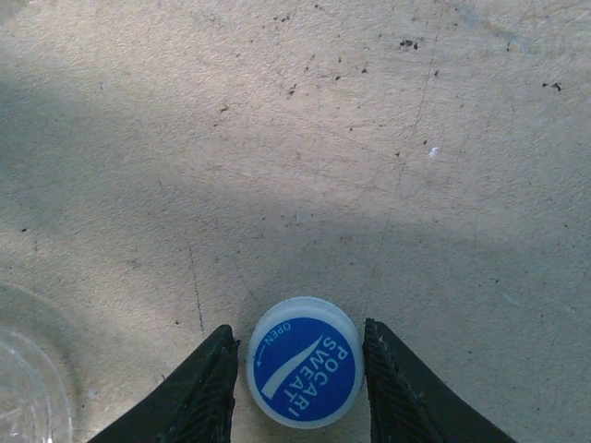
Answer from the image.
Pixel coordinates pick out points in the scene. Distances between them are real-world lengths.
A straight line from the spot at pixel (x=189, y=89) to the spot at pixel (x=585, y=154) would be 11.8 centimeters long.
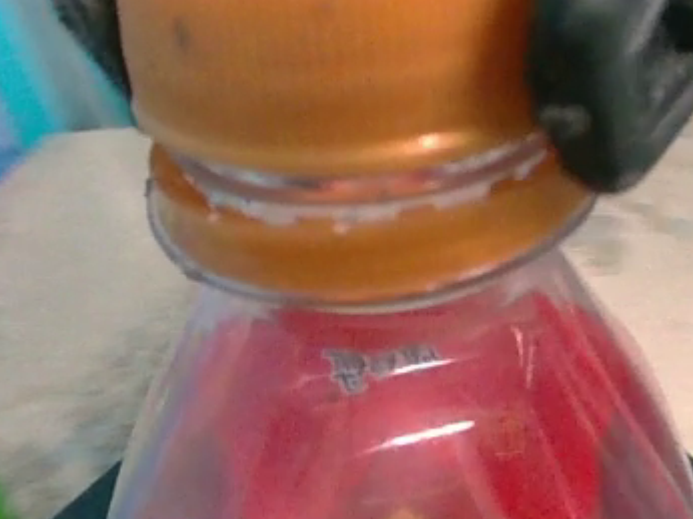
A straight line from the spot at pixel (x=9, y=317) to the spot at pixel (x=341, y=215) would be 55.6 centimeters long.
